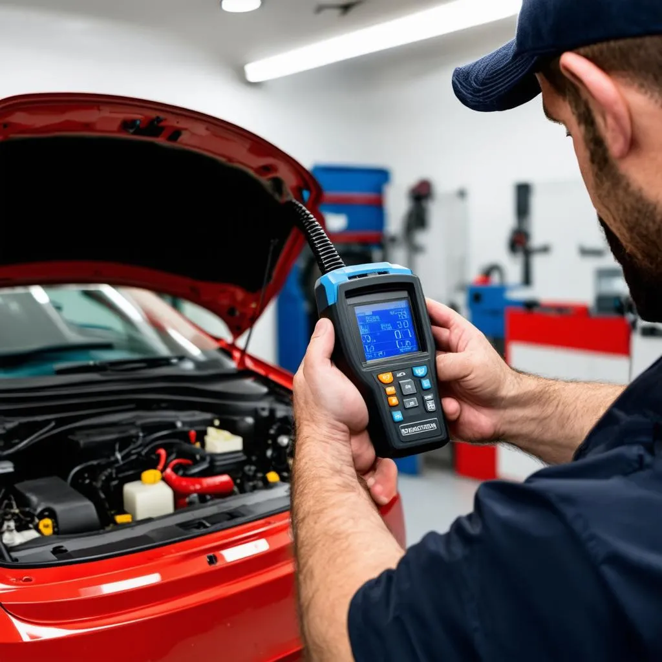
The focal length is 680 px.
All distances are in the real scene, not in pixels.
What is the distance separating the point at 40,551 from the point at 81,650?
289mm

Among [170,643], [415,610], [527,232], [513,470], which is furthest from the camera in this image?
[527,232]

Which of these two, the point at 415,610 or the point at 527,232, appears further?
the point at 527,232

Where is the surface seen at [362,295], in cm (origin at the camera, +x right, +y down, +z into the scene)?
(5, -6, 108)

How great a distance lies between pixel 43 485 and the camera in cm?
156

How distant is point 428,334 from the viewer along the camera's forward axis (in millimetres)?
1114

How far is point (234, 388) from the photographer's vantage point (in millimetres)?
2031

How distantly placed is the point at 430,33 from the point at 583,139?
11.9 ft

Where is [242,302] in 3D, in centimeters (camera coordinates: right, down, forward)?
(-29, -9, 222)

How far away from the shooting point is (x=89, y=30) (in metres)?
4.46

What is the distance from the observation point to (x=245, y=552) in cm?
130

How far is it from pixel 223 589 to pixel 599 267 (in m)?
3.48

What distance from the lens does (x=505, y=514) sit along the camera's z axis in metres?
0.63

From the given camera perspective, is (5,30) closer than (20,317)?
No

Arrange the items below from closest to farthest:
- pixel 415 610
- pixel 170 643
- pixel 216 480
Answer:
pixel 415 610, pixel 170 643, pixel 216 480

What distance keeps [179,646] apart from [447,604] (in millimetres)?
703

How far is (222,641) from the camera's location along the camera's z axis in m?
1.19

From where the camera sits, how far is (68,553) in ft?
4.24

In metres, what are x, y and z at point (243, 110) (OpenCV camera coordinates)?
(-0.68, -1.71, 5.28)

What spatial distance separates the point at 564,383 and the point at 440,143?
4316 mm

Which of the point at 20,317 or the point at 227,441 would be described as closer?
the point at 227,441

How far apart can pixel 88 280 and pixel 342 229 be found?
3068 millimetres

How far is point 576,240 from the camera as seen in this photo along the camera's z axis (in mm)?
4215
